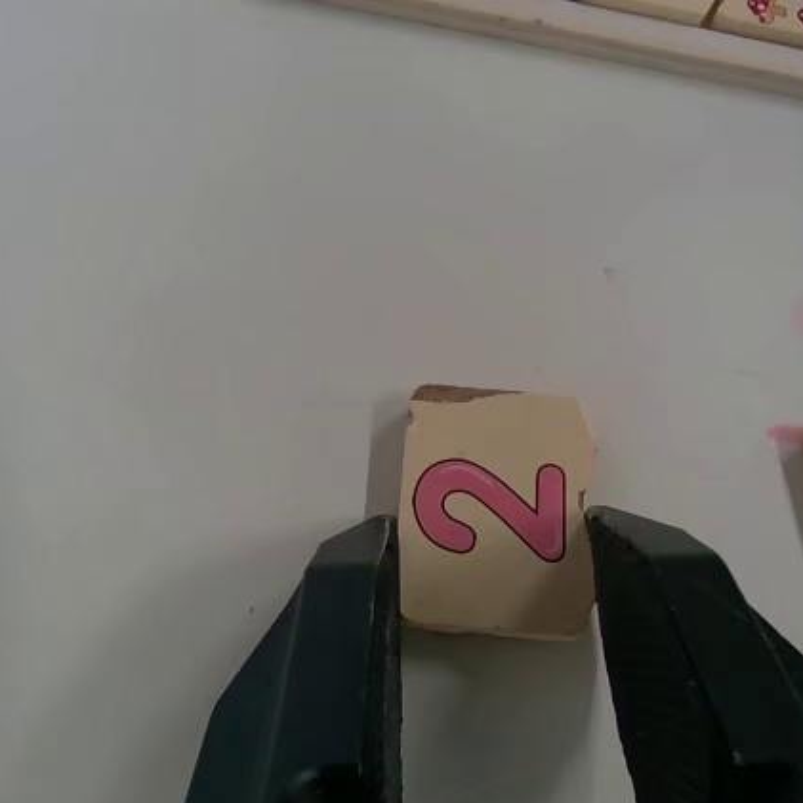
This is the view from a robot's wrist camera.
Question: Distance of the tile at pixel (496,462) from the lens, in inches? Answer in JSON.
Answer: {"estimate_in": 4.0}

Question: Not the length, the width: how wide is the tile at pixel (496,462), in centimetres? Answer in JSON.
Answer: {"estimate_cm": 2.4}

